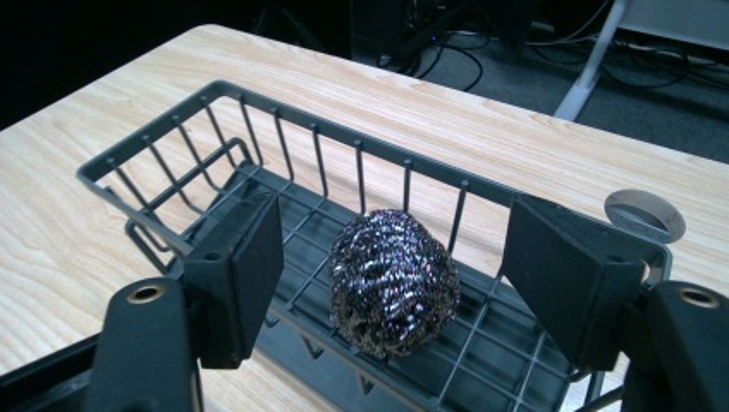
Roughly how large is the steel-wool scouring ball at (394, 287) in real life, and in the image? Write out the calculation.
Actual span ≈ 5.6 cm
Endpoints: (394, 210), (394, 354)
Span in the image = 354 - 210 = 144 px
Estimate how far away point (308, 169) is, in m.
0.312
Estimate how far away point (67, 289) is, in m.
0.250
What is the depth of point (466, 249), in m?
0.254
